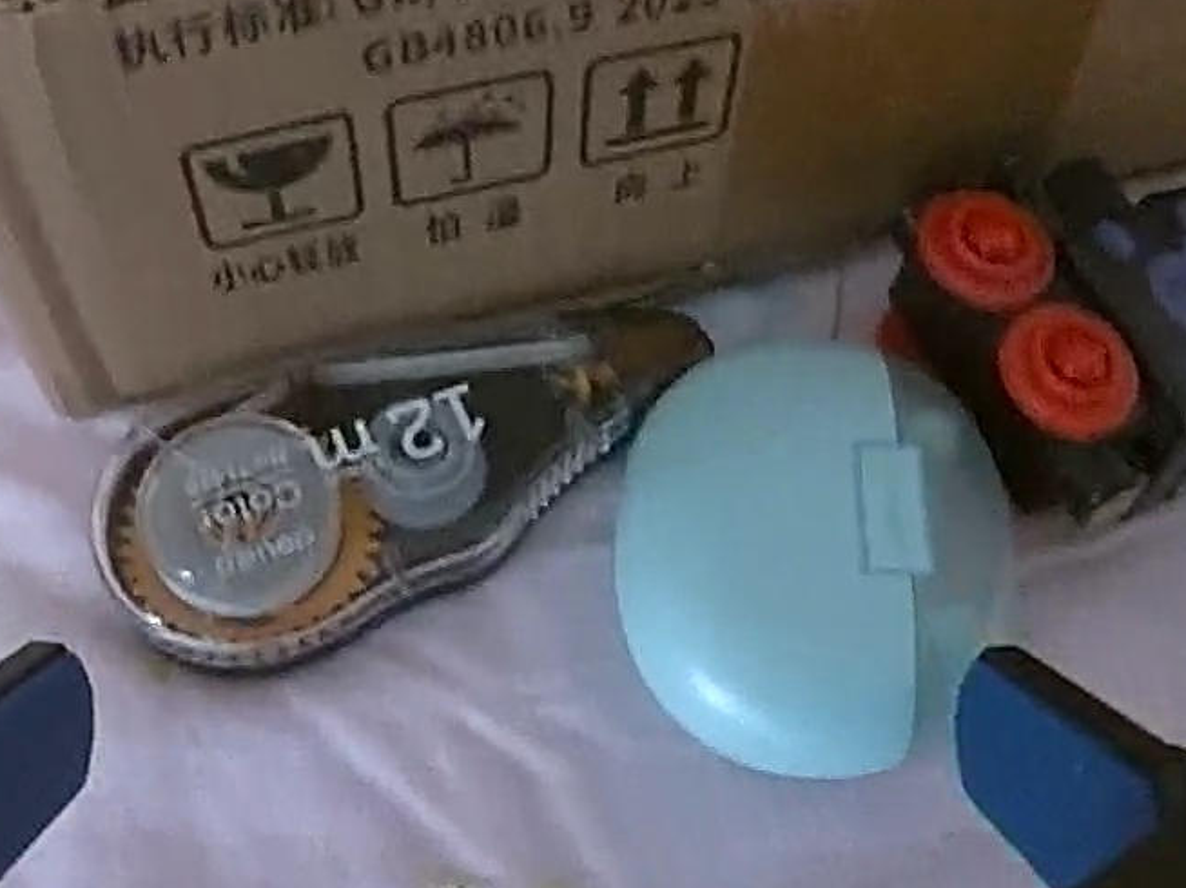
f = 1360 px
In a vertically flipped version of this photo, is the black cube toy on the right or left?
right
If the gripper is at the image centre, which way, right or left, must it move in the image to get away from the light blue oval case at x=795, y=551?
left
